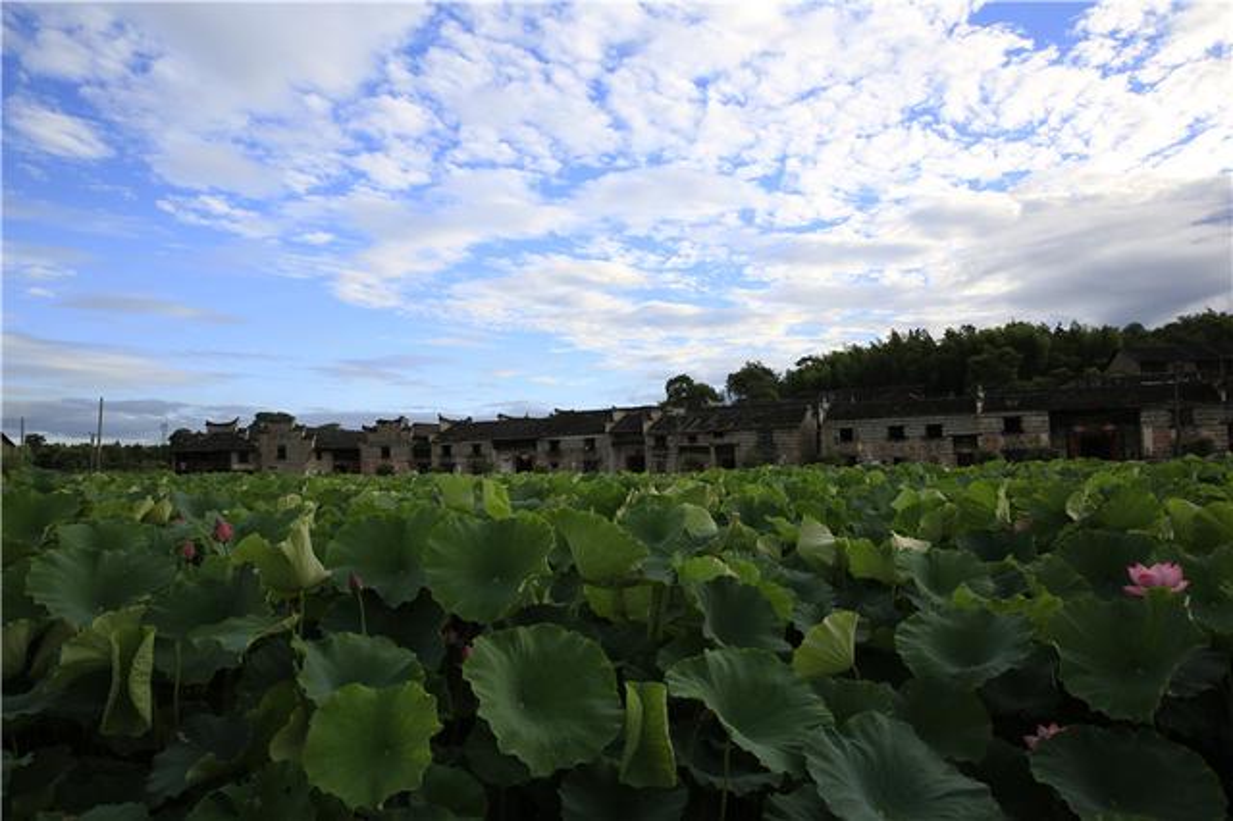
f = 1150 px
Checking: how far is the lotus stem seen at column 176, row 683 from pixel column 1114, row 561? 3.05 m
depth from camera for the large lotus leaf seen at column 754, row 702 3.63 m
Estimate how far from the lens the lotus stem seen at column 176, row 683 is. 3.65 m
